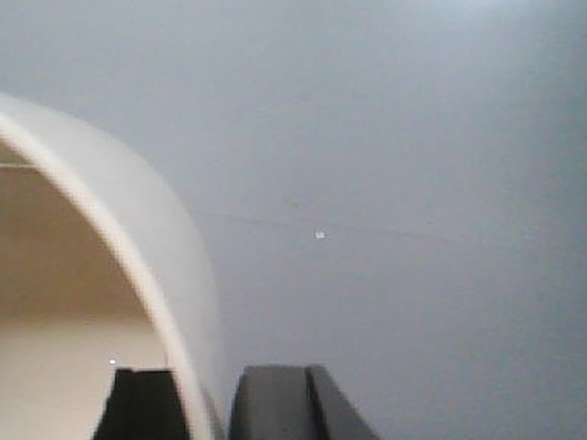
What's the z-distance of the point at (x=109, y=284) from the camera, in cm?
16.2 cm

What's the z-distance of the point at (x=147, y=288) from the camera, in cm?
9.8 cm

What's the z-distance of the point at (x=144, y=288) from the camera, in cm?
9.8 cm

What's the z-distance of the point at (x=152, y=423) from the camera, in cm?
9.5 cm

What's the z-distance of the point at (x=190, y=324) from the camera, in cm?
11.5 cm

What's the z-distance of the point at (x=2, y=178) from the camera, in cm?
15.2 cm

